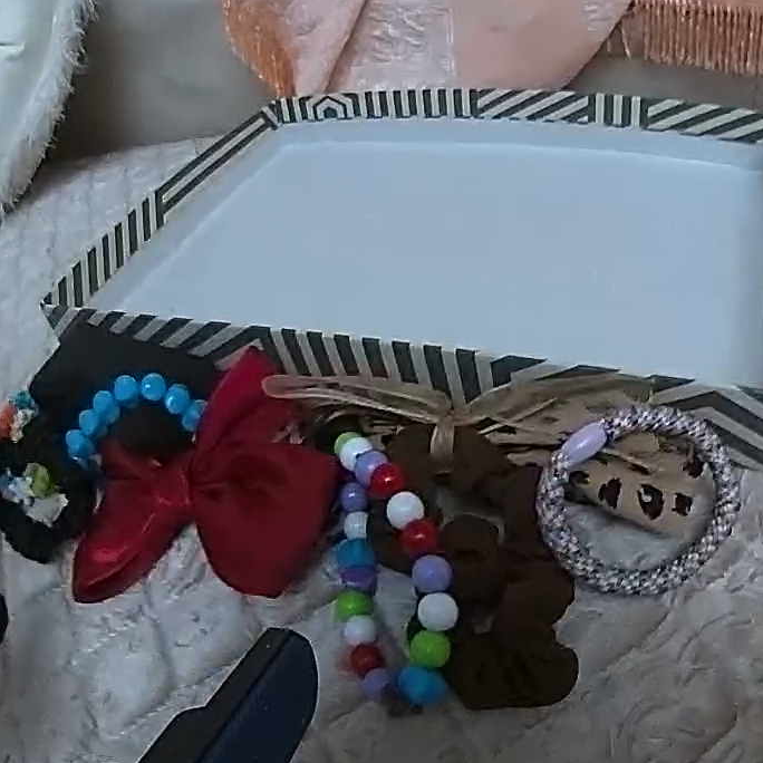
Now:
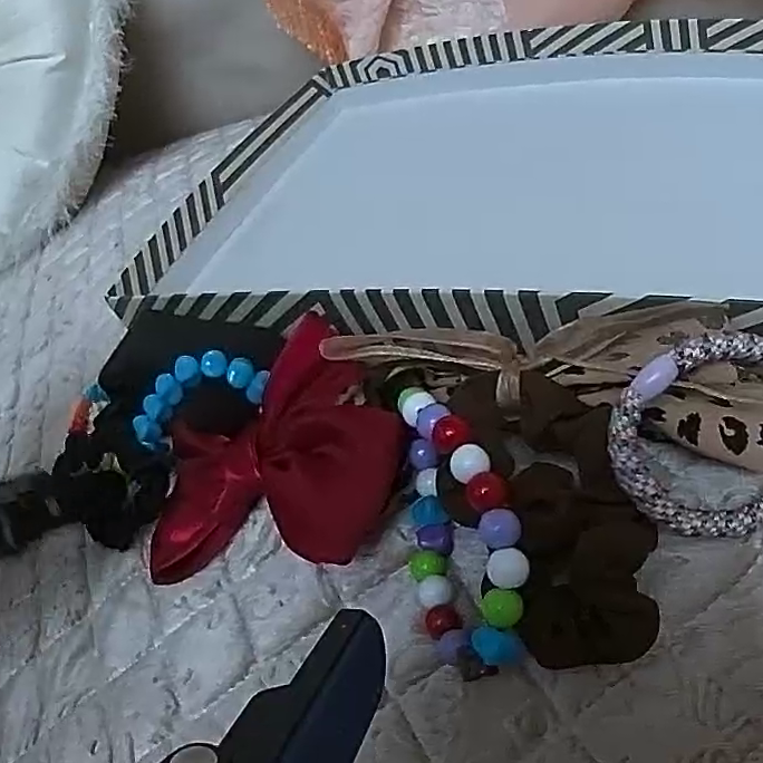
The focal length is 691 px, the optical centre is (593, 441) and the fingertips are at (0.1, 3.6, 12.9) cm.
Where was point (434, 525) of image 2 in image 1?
[360, 566]
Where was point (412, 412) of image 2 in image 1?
[349, 456]
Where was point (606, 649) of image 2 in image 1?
[528, 694]
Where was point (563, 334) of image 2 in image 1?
[497, 394]
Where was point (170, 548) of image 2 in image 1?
[94, 566]
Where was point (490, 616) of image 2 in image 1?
[417, 657]
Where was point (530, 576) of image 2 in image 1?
[458, 620]
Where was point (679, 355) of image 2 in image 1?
[609, 424]
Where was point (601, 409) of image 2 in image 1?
[529, 469]
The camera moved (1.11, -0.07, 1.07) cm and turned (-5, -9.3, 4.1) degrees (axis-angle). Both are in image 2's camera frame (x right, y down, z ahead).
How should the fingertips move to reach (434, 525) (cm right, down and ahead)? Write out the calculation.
Match in image 1: (360, 566)
Lens distortion: too large to triangulate
Depth by eye ≈ 18.8 cm
Right of the camera = (x - centre x) · depth / focal length = (434 - 593) · 18.8 / 691 = -4.3 cm
Down from the camera = (y - centre y) · depth / focal length = (525 - 441) · 18.8 / 691 = 2.3 cm
Offset = (right, down, depth) - fingertips = (-4.3, 2.3, 18.8) - (0.1, 3.6, 12.9) = (-4.4, -1.3, 5.9) cm
Between the fingers? no
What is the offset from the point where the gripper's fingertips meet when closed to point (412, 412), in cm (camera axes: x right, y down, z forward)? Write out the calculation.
Match in image 1: (349, 456)
Lens distortion: too large to triangulate
Depth by eye ≈ 17.7 cm
Right of the camera ≈ -4.8 cm
Down from the camera ≈ -0.8 cm
Offset = (right, down, depth) - fingertips = (-4.8, -0.8, 17.7) - (0.1, 3.6, 12.9) = (-4.9, -4.4, 4.8) cm
Between the fingers? no
